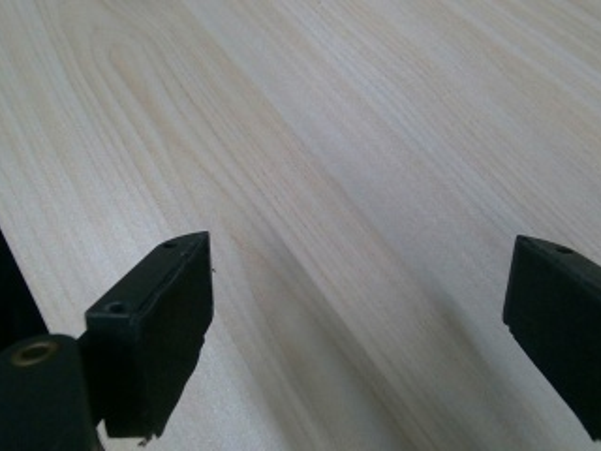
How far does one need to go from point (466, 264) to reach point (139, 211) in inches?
4.41

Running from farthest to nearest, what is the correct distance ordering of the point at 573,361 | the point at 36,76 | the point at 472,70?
the point at 36,76 > the point at 472,70 > the point at 573,361

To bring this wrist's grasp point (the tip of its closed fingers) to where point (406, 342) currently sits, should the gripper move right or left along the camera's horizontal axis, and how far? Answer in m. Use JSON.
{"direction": "right", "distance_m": 0.018}

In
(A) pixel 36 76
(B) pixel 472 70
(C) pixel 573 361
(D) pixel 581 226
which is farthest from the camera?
(A) pixel 36 76

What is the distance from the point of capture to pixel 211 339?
133 mm

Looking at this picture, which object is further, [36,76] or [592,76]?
[36,76]

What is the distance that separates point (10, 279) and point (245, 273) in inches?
7.97

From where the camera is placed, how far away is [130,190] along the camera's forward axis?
149 millimetres

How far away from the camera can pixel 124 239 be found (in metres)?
0.144

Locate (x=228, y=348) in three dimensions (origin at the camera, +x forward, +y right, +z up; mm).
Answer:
(130, -23, -39)

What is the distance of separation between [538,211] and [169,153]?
0.129m

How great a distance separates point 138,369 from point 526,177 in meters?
0.128

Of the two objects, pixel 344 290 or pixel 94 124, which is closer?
pixel 344 290

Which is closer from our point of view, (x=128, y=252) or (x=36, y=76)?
(x=128, y=252)

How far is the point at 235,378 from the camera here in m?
0.127

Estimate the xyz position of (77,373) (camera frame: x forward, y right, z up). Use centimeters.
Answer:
(5.8, -3.1, -2.0)

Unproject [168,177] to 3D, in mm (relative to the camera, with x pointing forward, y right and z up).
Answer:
(149, -47, 17)

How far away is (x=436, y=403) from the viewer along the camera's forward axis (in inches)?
4.60

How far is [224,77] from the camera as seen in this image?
0.522 feet

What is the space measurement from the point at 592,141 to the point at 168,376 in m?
0.147

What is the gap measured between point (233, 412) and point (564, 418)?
3.75 inches

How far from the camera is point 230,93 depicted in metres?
0.157

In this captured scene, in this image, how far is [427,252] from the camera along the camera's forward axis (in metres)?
0.129

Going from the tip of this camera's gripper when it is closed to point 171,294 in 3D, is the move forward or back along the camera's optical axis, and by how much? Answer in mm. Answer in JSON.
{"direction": "back", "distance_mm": 37}

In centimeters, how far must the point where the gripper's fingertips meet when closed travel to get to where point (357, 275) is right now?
2.2

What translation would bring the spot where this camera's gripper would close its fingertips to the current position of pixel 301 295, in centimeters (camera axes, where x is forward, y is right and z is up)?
(1.9, -1.3, -1.6)

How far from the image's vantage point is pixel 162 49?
6.59 inches
